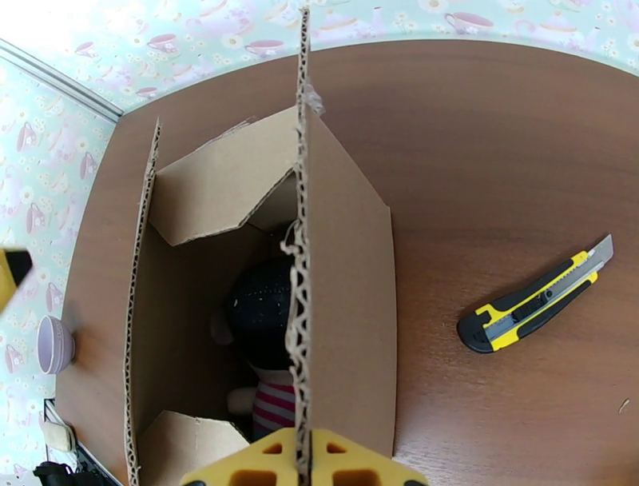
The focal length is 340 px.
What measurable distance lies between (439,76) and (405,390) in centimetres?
33.4

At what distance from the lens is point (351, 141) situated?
0.343 metres

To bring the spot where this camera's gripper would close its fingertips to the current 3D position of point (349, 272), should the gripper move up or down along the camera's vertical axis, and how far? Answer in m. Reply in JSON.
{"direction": "up", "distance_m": 0.046}

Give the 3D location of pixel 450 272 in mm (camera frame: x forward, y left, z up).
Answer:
(272, -122, -4)

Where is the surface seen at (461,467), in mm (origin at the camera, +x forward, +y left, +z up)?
(226, -132, -171)

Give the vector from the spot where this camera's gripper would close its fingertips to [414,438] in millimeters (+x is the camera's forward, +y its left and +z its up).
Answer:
(162, -89, -97)

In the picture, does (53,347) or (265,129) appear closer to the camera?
(265,129)

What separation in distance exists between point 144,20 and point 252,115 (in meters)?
0.287

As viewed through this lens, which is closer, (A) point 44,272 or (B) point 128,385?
(B) point 128,385

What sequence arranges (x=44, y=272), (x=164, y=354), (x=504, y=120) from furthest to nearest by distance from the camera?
(x=44, y=272) → (x=504, y=120) → (x=164, y=354)

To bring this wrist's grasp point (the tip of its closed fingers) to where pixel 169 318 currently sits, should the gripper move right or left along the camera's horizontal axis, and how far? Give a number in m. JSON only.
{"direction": "left", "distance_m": 0.091}

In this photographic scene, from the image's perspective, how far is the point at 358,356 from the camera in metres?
0.173

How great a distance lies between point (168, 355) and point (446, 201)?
26.1 centimetres

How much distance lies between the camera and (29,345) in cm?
54.1

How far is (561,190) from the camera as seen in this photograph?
23.6cm

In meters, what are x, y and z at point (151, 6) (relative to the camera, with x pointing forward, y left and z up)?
(0.351, 0.247, 0.412)

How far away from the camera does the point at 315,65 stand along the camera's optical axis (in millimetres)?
395

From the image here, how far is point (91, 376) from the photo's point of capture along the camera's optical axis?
471mm

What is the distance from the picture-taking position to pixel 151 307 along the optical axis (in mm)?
187

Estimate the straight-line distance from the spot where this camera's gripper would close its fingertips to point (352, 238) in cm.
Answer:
11.5

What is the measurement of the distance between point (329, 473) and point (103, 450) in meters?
0.577

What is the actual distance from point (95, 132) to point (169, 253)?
2.301ft

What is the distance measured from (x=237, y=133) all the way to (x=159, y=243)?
83 mm

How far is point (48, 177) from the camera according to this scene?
556 mm

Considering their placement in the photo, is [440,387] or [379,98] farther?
[379,98]

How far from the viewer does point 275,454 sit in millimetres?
74

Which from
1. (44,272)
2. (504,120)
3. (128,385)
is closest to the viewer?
(128,385)
